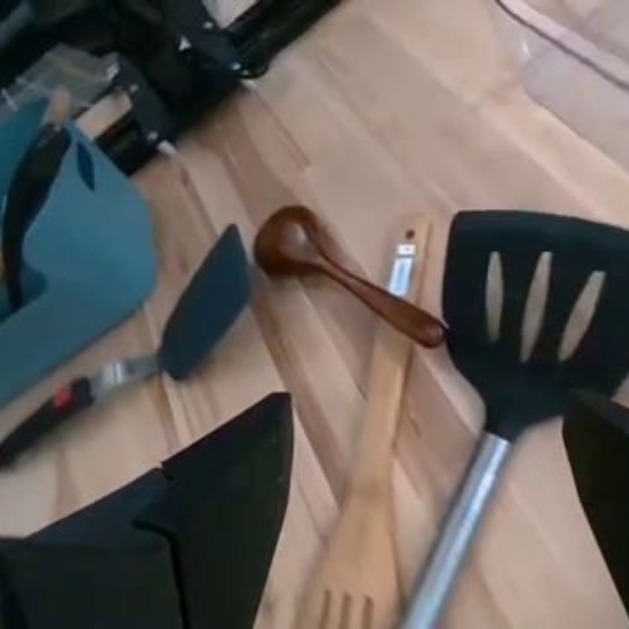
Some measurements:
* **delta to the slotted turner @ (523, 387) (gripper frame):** right by 0.063 m / down by 0.087 m / forward by 0.174 m
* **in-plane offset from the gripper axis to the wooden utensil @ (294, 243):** left by 0.077 m / down by 0.043 m
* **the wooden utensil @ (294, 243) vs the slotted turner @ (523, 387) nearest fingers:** slotted turner
